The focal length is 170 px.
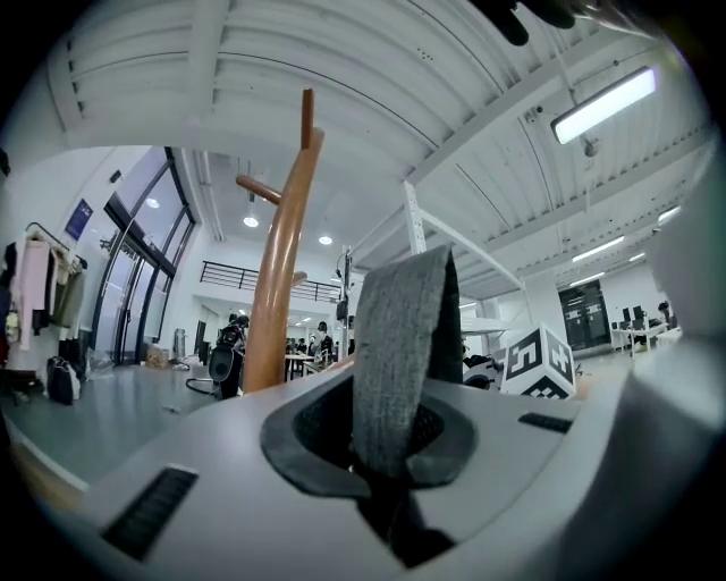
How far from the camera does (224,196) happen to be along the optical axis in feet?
11.93

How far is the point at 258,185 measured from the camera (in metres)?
0.18

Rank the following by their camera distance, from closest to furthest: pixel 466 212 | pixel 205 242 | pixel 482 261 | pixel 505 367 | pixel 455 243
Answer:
pixel 505 367 → pixel 455 243 → pixel 482 261 → pixel 466 212 → pixel 205 242

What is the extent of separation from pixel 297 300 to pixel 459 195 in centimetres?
584.5

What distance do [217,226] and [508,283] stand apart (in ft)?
23.34

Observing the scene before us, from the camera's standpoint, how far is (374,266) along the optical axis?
1116mm

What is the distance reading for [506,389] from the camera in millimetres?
139

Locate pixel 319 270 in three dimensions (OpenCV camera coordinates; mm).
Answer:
(-1630, -642, 6512)

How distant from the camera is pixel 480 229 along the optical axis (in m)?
2.28

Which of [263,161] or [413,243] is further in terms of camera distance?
[263,161]

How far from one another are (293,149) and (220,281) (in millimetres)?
5676

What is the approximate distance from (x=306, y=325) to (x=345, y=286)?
20.185 ft

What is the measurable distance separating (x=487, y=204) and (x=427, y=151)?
46.03 inches

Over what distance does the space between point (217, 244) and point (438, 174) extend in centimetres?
685.8

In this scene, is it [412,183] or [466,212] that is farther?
[466,212]

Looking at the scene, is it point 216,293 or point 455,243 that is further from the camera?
point 216,293

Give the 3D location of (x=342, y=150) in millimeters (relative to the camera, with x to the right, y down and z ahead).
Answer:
(-167, -1186, 1247)

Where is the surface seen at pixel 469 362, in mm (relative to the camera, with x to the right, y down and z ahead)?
(868, 609, 1183)

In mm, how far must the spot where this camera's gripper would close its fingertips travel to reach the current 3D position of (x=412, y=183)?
1788

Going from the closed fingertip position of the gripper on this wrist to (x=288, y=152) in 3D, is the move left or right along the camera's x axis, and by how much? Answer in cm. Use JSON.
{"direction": "left", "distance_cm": 59.5}

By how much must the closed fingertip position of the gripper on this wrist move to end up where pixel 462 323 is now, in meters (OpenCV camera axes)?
(0.354, 0.079, 0.445)

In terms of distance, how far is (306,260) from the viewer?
6.32 meters

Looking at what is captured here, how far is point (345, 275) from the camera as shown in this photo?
1.04 meters

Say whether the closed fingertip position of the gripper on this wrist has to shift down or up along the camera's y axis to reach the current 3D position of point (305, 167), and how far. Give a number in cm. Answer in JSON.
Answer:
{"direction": "up", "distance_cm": 21.8}

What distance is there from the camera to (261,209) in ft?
14.13

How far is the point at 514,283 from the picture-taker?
134.9 centimetres

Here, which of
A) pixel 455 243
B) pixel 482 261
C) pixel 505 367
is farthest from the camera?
pixel 482 261
